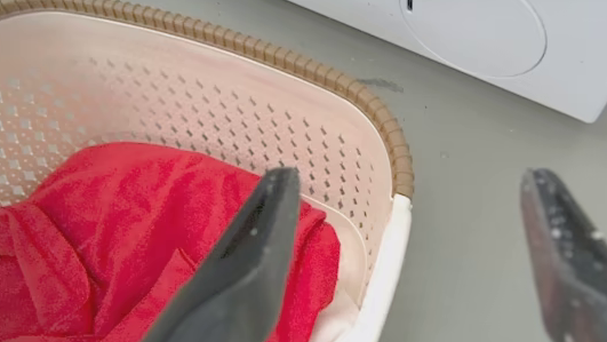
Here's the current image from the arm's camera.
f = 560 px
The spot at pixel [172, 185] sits 40 cm from the camera.
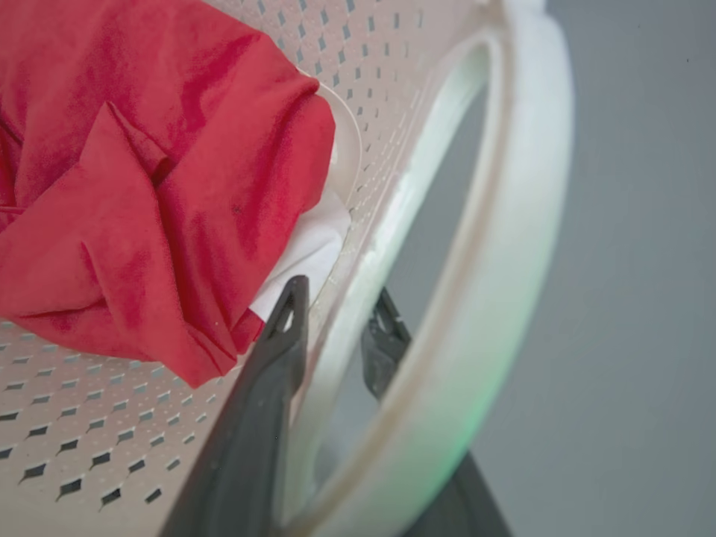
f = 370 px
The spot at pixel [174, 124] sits 21 cm from the camera.
